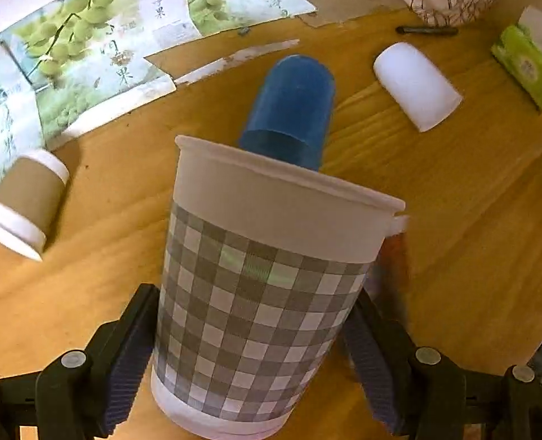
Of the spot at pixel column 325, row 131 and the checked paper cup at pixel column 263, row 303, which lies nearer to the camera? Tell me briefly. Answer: The checked paper cup at pixel column 263, row 303 is the nearer one.
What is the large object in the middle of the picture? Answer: It is a paper cup with a checked pattern.
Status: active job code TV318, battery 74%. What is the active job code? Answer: TV318
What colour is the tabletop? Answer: The tabletop is brown.
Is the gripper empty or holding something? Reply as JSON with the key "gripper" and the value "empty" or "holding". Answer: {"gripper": "holding"}
